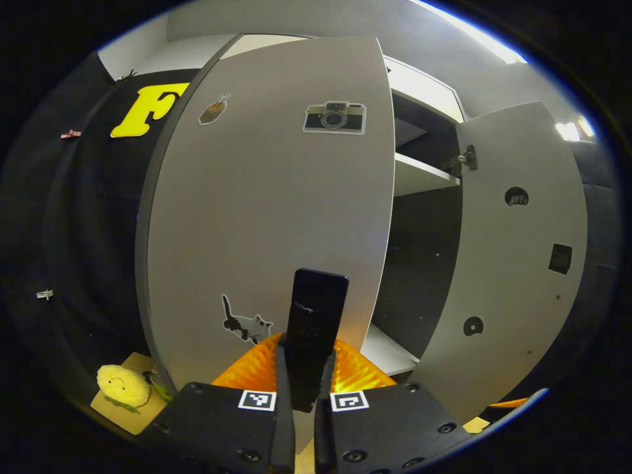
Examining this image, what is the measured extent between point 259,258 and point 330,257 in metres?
0.054

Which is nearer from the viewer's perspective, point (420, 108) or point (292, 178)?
point (292, 178)

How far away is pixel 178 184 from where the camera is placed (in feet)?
0.555

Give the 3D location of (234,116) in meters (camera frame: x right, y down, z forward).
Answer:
(-0.080, -0.139, 0.167)

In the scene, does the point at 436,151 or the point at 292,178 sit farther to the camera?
the point at 436,151

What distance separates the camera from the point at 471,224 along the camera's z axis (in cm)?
29.7

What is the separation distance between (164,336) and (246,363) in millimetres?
155

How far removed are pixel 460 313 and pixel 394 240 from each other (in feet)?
1.015

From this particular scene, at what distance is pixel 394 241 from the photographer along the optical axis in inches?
21.95

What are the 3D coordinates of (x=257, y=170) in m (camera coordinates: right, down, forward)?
(-0.047, -0.063, 0.160)

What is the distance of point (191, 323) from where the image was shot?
0.162 m

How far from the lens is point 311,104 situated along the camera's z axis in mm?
158

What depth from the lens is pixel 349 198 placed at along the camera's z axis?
0.152 meters

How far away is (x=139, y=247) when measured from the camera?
168mm

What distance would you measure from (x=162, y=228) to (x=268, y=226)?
0.116 metres

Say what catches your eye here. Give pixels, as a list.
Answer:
- plush toy (121,384)

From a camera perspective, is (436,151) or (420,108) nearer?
(420,108)

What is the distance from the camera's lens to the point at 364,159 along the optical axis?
152 millimetres
